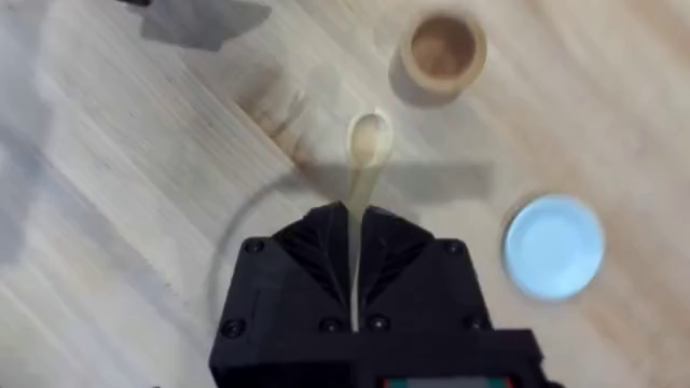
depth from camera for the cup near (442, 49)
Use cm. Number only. 29.2
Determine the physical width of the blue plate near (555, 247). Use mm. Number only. 84
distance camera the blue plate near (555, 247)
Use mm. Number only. 321
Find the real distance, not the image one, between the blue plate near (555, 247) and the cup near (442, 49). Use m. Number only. 0.184
